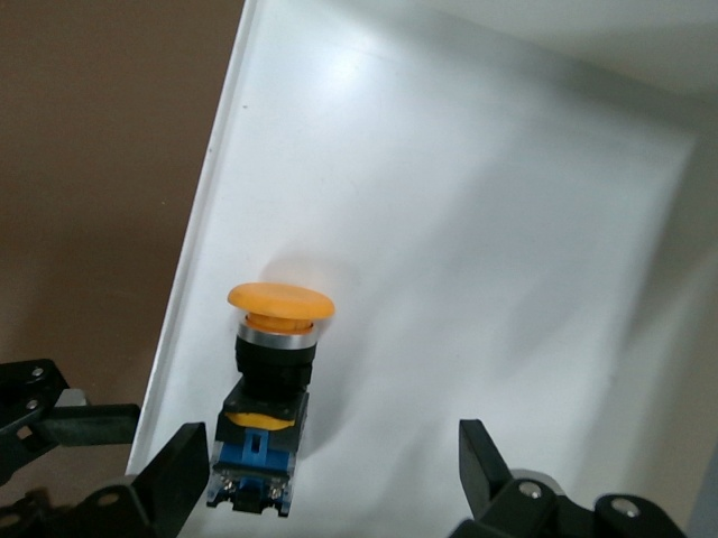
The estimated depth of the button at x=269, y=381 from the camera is 9.6 in.
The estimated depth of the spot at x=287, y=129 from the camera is 10.3 in.
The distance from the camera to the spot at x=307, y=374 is 9.9 in.
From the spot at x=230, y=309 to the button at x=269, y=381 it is 2.4 in.
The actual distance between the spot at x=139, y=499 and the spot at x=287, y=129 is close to 8.2 in.
